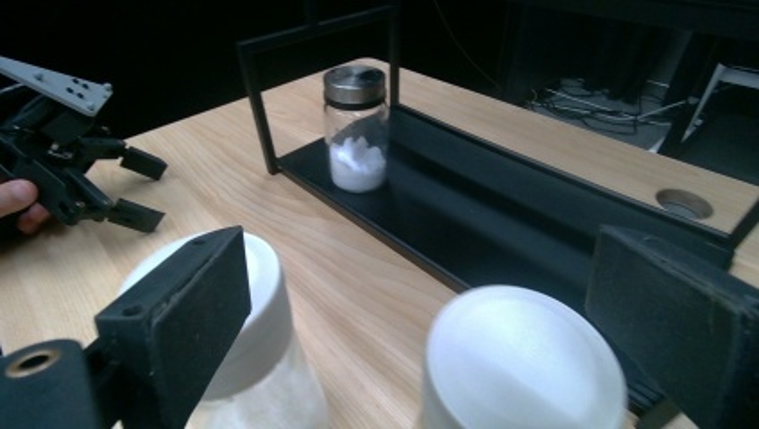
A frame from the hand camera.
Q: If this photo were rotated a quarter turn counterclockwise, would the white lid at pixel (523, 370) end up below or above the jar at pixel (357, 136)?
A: Above
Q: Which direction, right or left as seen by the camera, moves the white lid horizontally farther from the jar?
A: Right
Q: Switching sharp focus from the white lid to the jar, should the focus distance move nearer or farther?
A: Farther
